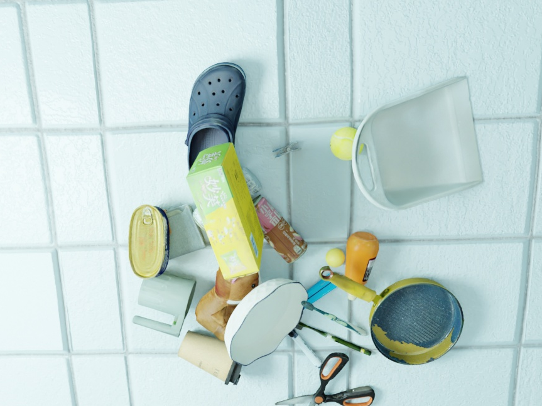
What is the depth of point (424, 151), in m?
1.021
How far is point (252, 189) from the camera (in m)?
1.137
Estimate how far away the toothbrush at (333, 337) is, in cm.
126.7
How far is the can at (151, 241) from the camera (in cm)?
115.6
